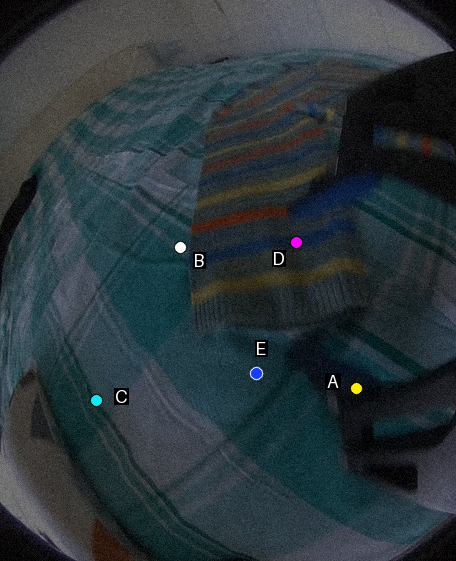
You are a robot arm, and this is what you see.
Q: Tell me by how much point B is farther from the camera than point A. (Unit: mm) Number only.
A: 98
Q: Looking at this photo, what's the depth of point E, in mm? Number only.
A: 105
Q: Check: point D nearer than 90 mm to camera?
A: no
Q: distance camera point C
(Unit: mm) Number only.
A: 136
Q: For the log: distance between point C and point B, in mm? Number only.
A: 148
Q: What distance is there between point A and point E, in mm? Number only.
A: 56
